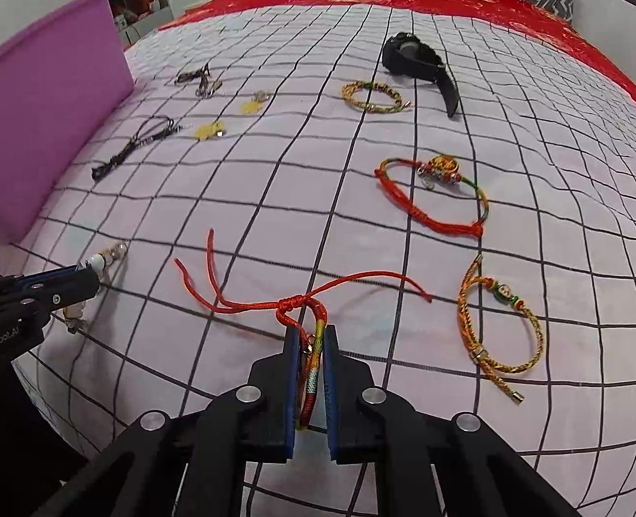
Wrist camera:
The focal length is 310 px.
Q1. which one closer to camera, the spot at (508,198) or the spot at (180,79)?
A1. The spot at (508,198)

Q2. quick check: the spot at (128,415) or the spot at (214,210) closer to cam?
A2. The spot at (128,415)

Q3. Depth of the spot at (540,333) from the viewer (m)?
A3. 0.124m

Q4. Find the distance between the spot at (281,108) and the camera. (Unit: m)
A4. 0.263m

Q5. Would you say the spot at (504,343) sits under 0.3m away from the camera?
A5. Yes

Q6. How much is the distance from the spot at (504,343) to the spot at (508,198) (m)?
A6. 0.105m

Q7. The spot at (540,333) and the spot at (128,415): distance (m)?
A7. 0.228m

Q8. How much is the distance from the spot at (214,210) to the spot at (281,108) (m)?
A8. 0.136m

